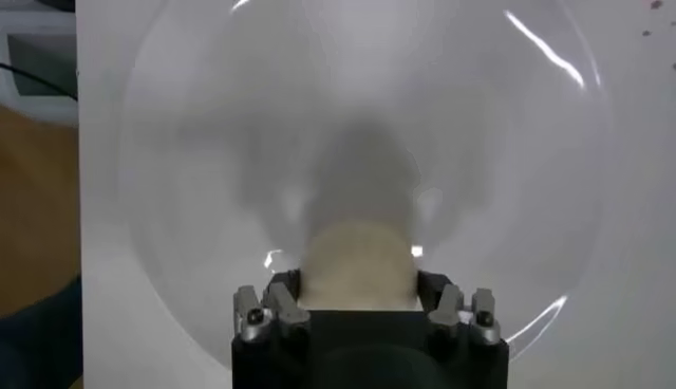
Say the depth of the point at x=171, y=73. 22 centimeters
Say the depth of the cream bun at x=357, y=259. 22 centimeters
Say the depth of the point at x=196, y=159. 23 centimeters
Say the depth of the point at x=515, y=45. 23 centimeters
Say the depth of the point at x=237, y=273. 24 centimeters
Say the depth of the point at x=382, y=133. 24 centimeters
